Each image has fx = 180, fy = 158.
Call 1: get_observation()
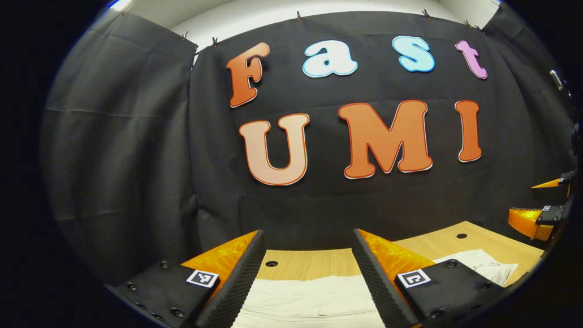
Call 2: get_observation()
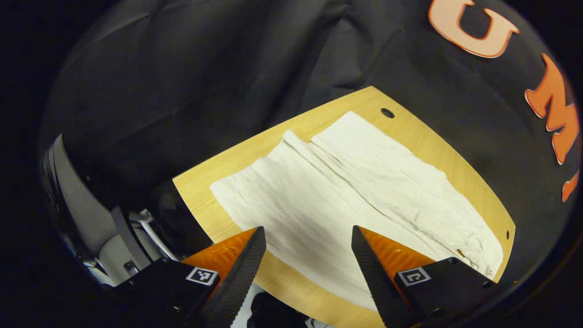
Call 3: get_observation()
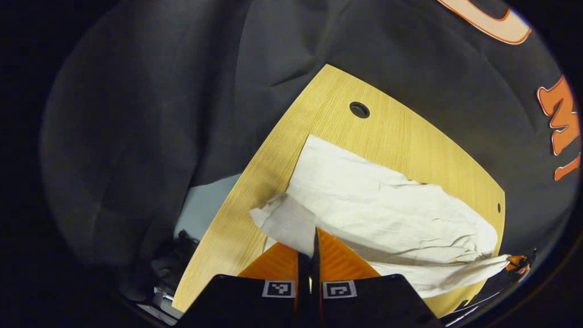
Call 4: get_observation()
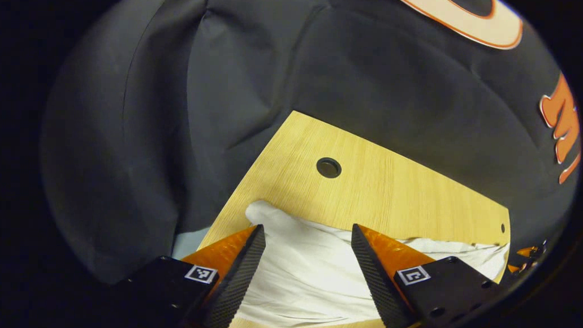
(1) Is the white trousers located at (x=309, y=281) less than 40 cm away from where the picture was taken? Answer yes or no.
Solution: Yes.
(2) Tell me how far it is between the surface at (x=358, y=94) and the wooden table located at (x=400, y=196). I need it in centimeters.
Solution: 27.1 cm.
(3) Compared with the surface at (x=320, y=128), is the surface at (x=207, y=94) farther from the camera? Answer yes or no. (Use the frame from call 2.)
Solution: Yes.
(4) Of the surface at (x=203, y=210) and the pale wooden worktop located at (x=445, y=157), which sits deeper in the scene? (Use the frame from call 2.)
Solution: The pale wooden worktop located at (x=445, y=157).
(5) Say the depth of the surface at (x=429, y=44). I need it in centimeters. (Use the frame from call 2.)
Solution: 31.3 cm.
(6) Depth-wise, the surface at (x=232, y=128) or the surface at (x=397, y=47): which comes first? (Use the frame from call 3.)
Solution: The surface at (x=397, y=47).
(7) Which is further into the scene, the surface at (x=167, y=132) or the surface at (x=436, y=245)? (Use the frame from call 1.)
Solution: The surface at (x=167, y=132).
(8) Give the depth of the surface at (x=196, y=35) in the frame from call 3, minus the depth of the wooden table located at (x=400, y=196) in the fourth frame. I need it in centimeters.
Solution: -10.9 cm.
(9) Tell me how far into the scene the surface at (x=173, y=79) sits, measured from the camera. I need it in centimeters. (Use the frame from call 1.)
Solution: 71.1 cm.
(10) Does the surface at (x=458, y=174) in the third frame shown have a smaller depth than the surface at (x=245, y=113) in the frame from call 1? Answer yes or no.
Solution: Yes.
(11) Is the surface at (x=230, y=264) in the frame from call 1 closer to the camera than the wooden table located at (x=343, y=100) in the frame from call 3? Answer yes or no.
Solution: Yes.
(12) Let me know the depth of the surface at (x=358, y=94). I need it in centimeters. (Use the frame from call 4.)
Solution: 34.0 cm.
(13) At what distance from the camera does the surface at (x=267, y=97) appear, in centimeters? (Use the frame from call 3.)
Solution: 41.2 cm.
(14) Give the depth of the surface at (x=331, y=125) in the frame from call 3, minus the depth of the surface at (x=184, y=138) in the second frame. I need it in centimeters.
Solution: -31.6 cm.
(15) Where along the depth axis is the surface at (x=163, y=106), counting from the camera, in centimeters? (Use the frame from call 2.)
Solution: 43.8 cm.
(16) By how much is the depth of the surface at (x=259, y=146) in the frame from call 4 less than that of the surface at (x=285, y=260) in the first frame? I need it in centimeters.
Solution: 28.8 cm.
